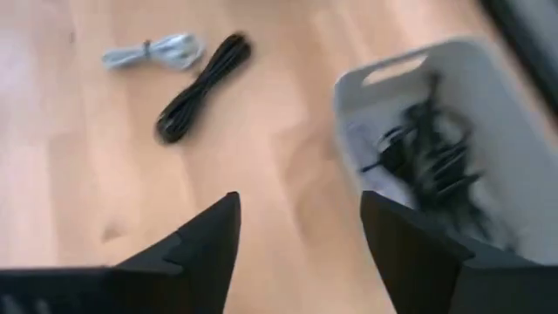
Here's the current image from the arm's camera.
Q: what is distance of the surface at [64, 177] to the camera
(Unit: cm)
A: Around 29.2 centimeters
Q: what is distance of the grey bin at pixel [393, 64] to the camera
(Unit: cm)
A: Around 23.5 centimeters
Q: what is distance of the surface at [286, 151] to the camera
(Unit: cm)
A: Around 29.1 centimeters
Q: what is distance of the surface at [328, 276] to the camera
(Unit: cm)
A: Around 26.0 centimeters
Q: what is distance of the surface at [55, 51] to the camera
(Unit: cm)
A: Around 33.1 centimeters
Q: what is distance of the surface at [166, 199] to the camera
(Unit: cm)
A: Around 28.3 centimeters
